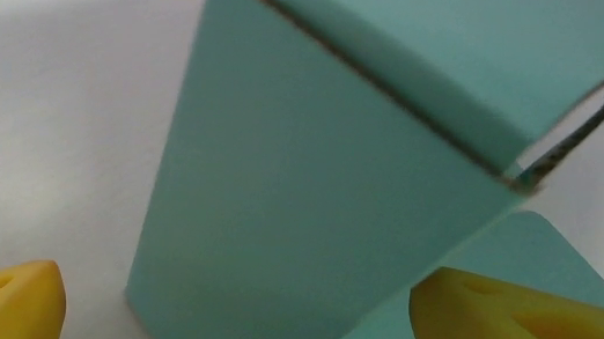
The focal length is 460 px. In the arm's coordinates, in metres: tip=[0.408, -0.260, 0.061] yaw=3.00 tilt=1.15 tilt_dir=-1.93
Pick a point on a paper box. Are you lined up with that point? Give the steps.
Paper box: pixel (370, 88)
Spot straight below the gripper: (248, 285)
Offset right in the image ≈ -0.013 m, after correcting for the viewing angle (in raw pixels, the point is right of the landing spot)
Offset up in the image ≈ 0.003 m
Image right, in the arm's axes = (cos(yaw), sin(yaw)) = (cos(3.00), sin(3.00)) = (-0.990, 0.141)
Image up, in the arm's axes = (-sin(yaw), cos(yaw)) = (-0.141, -0.990)
Move = offset right · image right + offset up · image up = -0.013 · (-0.990, 0.141) + 0.003 · (-0.141, -0.990) = (0.012, -0.005) m
Goal = tip + move = (0.408, -0.260) + (0.012, -0.005) = (0.420, -0.265) m
Length of the move = √(0.012² + (-0.005)²) = 0.013 m
Lined up (within 0.02 m)? 0.013 < 0.02, so yes
